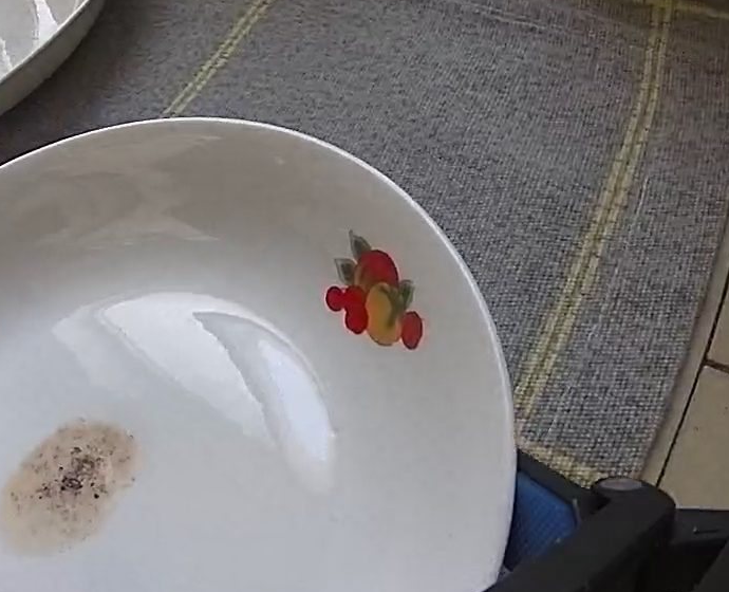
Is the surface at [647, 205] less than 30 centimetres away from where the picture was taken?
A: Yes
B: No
A: Yes
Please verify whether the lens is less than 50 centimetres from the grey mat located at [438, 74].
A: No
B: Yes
B: Yes
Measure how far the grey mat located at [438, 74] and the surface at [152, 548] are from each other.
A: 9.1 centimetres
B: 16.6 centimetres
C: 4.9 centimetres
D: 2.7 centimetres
B: 16.6 centimetres
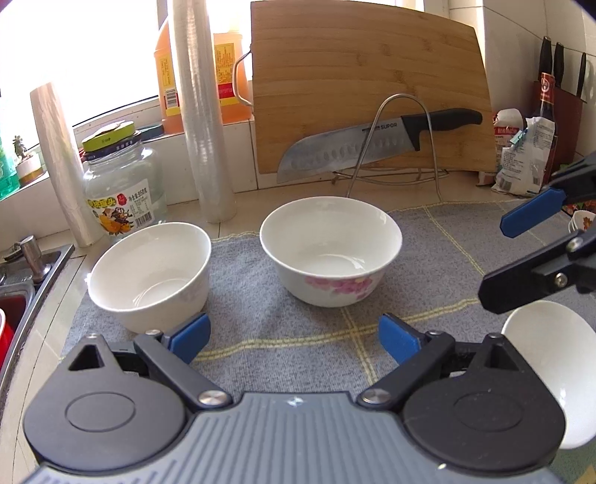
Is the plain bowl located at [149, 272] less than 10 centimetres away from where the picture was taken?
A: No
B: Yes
A: No
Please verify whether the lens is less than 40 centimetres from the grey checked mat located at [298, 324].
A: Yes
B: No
A: Yes
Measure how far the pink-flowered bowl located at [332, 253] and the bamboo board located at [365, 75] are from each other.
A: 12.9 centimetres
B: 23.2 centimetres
B: 23.2 centimetres
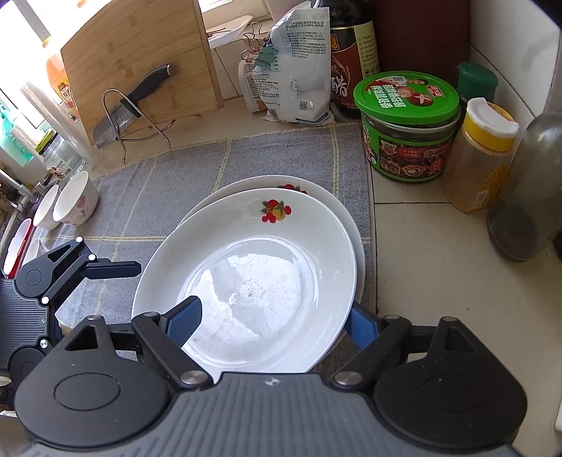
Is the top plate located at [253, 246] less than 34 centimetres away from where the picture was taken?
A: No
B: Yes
B: Yes
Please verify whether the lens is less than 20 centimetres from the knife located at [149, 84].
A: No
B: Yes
A: No
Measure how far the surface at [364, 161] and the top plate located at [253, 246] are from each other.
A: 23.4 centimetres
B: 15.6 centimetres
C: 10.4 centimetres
B: 15.6 centimetres
